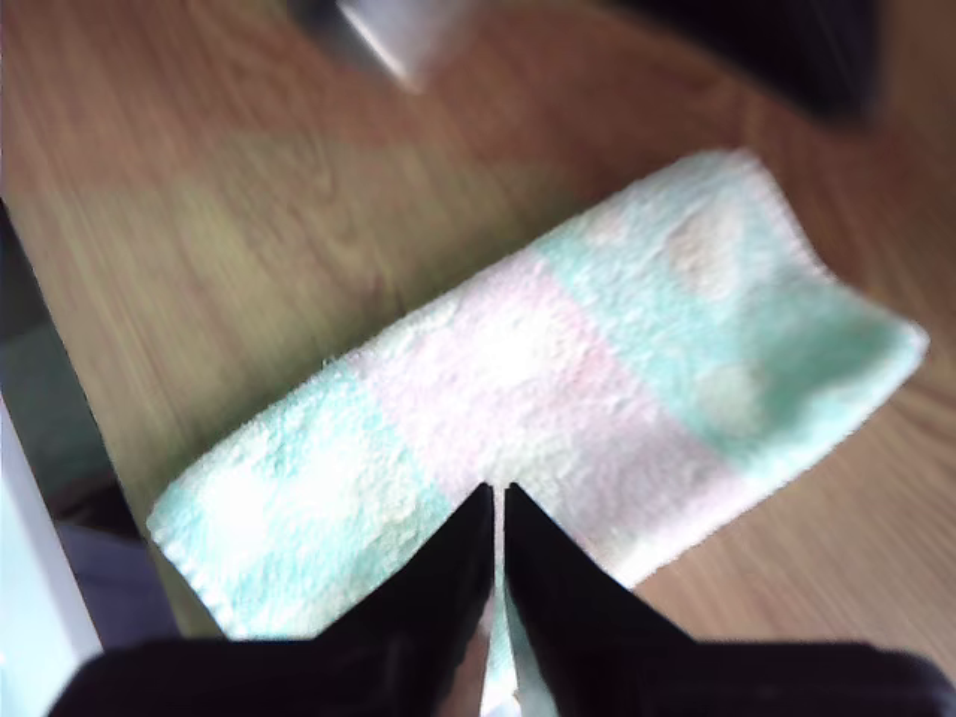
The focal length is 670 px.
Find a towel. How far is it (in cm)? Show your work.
Pixel: (553, 374)
Edge pixels: (448, 291), (633, 586)
Size in the image = √((633 - 448)² + (586 - 291)²) = 348 px
True size ≈ 11.7 cm
Distance = focal length · true size / size in the image = 670 · 11.7 / 348 = 22.5 cm
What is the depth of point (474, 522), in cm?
10.9
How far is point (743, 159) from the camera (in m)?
0.27
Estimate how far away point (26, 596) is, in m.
0.23
